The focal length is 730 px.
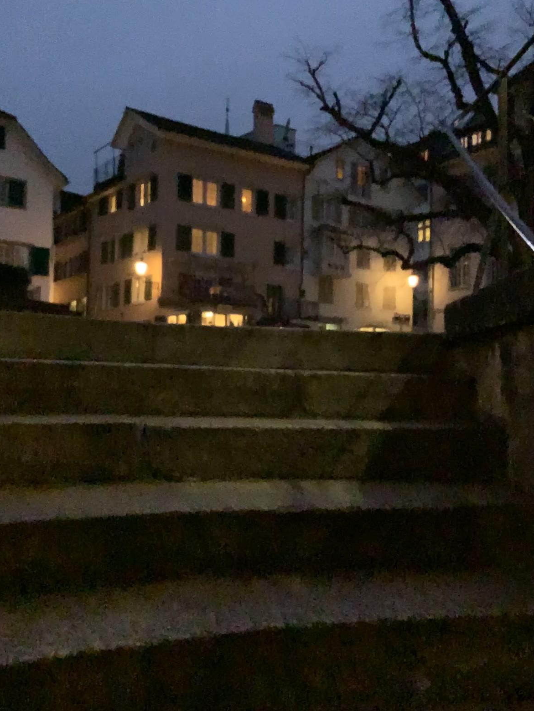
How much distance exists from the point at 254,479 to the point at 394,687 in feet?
2.24

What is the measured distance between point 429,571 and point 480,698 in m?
0.37

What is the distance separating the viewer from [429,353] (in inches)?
112

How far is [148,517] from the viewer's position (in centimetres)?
168

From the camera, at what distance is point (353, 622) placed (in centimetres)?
152

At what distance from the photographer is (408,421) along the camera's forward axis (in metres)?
2.43

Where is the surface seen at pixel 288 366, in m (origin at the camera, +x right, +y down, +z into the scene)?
(0.08, 0.04, 2.68)

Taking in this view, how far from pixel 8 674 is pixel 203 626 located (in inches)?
14.2

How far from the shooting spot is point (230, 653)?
140 cm

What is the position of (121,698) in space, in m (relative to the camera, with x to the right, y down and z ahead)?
(-0.26, 0.61, 1.34)

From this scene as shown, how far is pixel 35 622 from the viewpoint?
142 centimetres

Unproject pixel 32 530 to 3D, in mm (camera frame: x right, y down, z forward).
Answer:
(-495, 370, 1564)

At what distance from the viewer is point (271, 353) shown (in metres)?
2.76

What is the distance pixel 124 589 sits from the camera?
1.66 m

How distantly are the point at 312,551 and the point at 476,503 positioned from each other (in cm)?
49

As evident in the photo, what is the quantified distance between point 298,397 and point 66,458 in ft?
2.86

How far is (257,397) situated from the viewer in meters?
2.44
